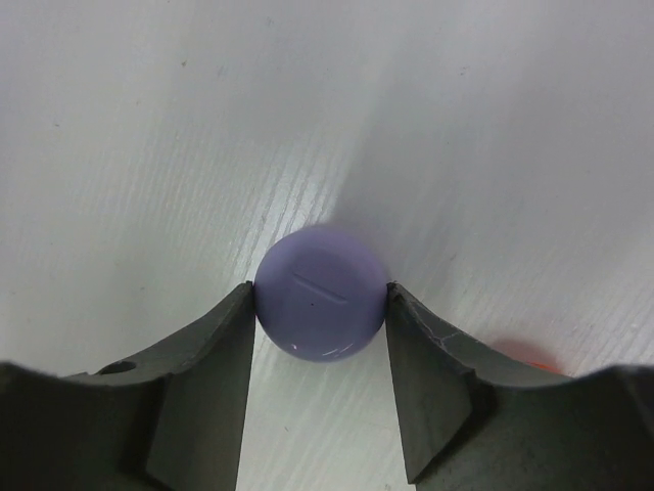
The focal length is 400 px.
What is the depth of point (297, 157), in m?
0.15
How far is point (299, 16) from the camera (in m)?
0.14
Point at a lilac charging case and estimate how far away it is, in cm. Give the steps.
Pixel: (321, 281)
Endpoints: (320, 226), (320, 360)
Span in the image = 360 - 226 = 134 px
Real span ≈ 4.7 cm
Distance from the camera = focal length × real span / span in the image = 400 × 4.7 / 134 = 14.0 cm
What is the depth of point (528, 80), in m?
0.13
